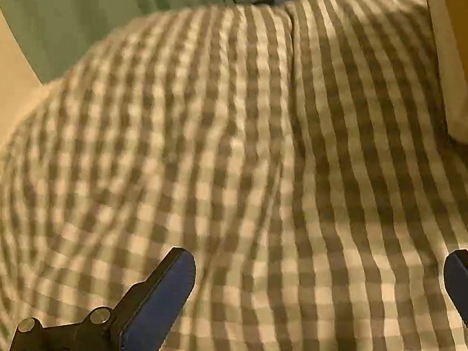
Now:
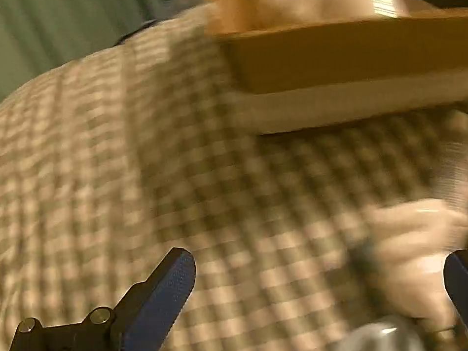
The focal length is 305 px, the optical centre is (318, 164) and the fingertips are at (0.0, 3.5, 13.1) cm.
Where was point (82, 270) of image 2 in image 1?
[217, 228]
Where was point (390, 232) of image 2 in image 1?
out of view
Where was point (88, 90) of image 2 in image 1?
[249, 38]
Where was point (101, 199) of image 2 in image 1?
[256, 155]
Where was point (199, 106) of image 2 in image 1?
[385, 94]
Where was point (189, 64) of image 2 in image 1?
[373, 48]
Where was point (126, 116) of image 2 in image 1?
[288, 79]
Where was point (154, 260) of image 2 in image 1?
[309, 240]
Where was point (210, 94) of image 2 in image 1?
[398, 85]
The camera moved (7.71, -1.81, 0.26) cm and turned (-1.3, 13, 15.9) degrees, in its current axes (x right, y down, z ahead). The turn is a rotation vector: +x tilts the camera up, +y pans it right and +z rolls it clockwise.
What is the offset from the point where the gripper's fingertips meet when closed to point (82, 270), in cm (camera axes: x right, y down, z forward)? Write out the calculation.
Same point in image 1: (217, 228)
Lens distortion: too large to triangulate
Estimated depth: about 15.4 cm
Right of the camera: about -16.4 cm
Down from the camera: about 7.3 cm
From the fingertips = (right, down, depth) - fingertips = (-16.4, 7.3, 15.4) - (0.0, 3.5, 13.1) = (-16.4, 3.8, 2.3) cm
If I closed now, would that point be between the fingertips? no
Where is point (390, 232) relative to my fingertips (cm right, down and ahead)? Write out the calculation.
Same point in image 1: out of view, so can't triangulate
Estimated depth: about 14.4 cm
Right of the camera = (x - centre x) * depth / focal length = (390 - 318) * 14.4 / 305 = 3.4 cm
Down from the camera = (y - centre y) * depth / focal length = (232 - 164) * 14.4 / 305 = 3.2 cm
From the fingertips = (right, down, depth) - fingertips = (3.4, 3.2, 14.4) - (0.0, 3.5, 13.1) = (3.4, -0.3, 1.3) cm
If I closed now, would that point be between the fingertips? maybe
